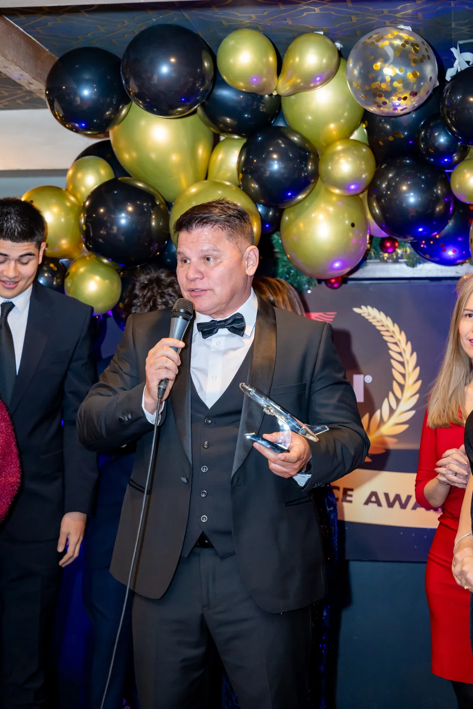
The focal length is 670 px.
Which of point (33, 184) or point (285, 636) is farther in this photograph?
point (33, 184)

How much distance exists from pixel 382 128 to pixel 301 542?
67.5 inches

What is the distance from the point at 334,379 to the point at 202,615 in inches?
28.2

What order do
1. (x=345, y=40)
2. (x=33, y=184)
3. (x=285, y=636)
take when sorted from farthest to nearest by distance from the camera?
(x=33, y=184) > (x=345, y=40) > (x=285, y=636)

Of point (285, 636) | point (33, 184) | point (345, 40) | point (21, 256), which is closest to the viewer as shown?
point (285, 636)

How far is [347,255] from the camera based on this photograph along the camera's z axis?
272 centimetres

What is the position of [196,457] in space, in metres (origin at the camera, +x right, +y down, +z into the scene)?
(-0.11, 0.27, 1.79)

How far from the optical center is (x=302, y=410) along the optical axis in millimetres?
1846

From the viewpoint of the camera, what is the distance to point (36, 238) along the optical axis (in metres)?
2.37

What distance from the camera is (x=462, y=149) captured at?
259 cm

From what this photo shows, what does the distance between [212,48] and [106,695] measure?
2809 millimetres

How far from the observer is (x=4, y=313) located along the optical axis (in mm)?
2344

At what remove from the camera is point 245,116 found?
270 centimetres

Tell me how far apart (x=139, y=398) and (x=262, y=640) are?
2.26ft

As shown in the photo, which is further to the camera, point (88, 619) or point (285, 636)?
point (88, 619)

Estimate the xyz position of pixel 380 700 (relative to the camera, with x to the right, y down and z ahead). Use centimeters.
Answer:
(69, 167, 324)

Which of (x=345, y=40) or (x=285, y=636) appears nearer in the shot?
(x=285, y=636)

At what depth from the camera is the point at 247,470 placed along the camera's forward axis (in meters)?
1.76

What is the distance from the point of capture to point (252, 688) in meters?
1.72

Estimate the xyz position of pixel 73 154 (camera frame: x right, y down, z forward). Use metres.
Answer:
(-0.87, -1.07, 3.60)

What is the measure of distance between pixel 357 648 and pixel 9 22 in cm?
323

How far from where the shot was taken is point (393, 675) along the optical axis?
3.23m

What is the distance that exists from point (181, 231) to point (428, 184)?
3.86 ft
